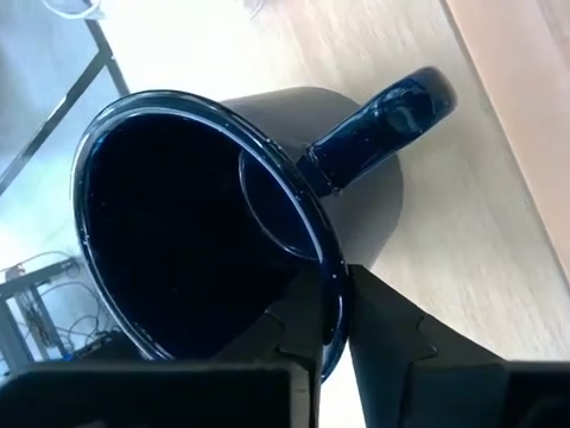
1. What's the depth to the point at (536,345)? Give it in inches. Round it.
6 in.
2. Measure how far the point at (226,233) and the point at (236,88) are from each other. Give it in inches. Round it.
3 in.
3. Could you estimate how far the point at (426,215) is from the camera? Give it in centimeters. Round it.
16 cm.
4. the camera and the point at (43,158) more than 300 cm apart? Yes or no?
No.
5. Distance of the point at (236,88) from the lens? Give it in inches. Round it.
8 in.
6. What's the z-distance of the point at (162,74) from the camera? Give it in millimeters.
235 mm.
